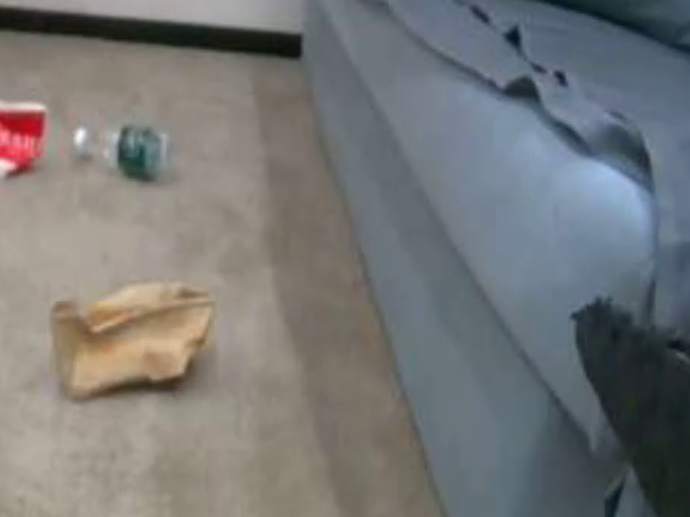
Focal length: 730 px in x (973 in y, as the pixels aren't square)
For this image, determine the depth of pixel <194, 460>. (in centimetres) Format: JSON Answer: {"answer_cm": 70.6}
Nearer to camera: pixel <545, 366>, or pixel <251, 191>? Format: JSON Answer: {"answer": "pixel <545, 366>"}
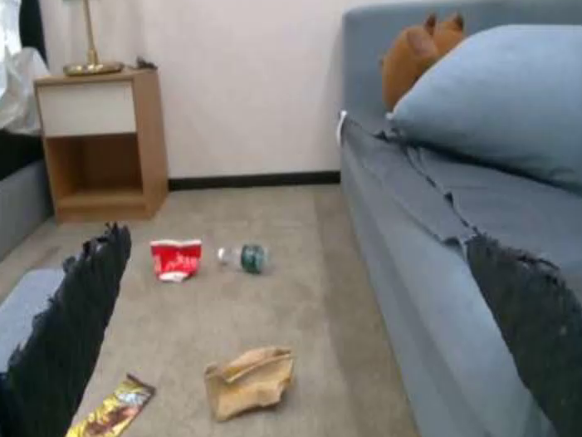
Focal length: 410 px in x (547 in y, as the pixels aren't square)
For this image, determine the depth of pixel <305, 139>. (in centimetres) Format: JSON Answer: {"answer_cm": 187.7}
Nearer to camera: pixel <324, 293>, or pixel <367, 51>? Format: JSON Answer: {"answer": "pixel <324, 293>"}
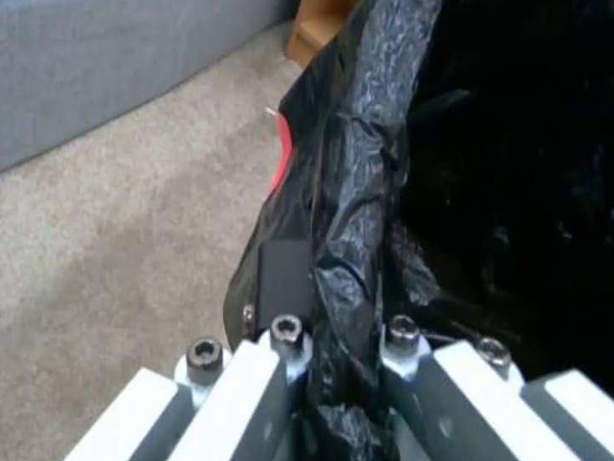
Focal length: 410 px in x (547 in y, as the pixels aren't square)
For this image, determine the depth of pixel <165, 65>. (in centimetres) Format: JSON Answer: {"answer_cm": 66.2}
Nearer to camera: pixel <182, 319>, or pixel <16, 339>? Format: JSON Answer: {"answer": "pixel <16, 339>"}
